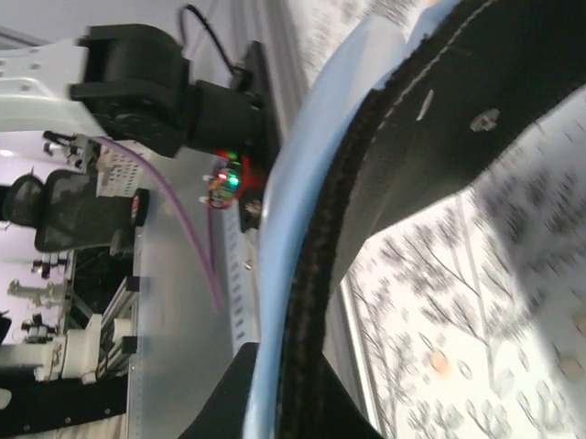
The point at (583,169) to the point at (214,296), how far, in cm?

About 33 cm

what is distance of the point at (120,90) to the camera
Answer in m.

About 0.28 m

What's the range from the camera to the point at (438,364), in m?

About 0.18 m

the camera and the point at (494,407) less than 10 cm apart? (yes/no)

No

